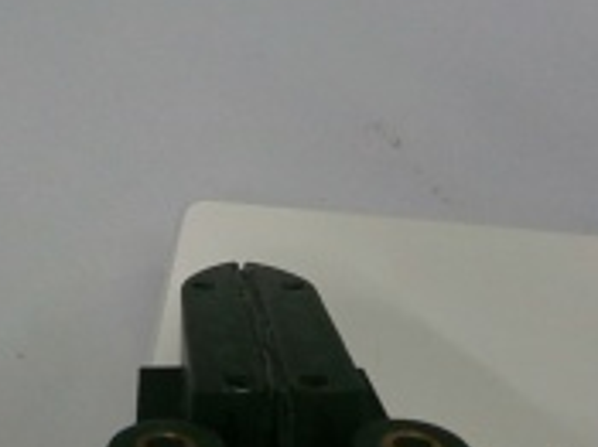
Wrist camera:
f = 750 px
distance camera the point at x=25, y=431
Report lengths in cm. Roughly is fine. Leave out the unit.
13
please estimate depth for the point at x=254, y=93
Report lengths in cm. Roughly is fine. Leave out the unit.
18
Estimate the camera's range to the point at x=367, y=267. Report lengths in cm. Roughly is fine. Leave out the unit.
12
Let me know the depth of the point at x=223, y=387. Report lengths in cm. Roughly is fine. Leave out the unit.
8
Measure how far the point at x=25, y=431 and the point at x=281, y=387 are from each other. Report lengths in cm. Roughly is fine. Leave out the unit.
7
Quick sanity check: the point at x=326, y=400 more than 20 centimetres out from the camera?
no
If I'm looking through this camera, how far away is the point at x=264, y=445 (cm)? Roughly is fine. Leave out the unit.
7
